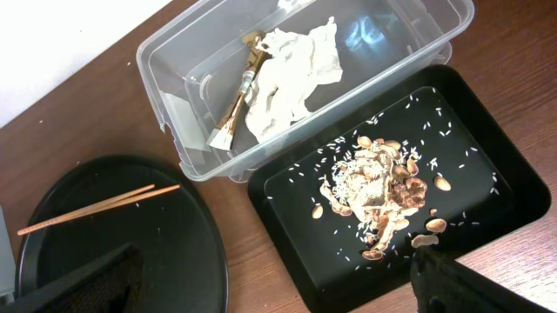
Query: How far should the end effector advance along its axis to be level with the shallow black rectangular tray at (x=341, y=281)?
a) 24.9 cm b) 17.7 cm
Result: b
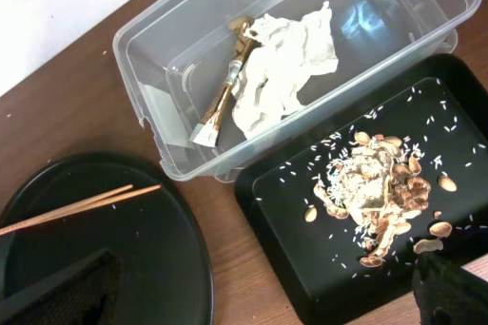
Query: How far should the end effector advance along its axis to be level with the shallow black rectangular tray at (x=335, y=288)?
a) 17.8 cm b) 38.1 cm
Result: a
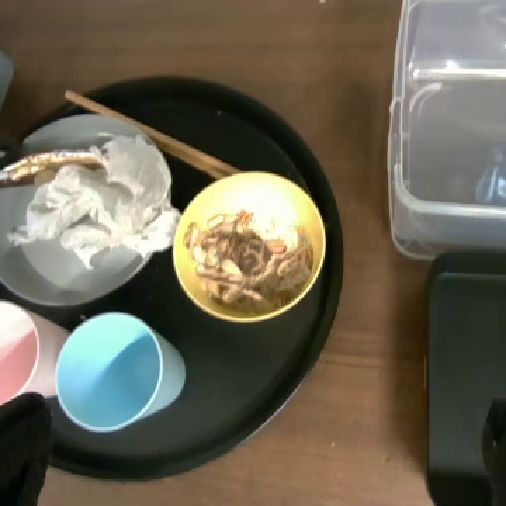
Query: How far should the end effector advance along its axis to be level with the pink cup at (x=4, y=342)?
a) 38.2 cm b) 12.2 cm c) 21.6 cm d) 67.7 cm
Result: c
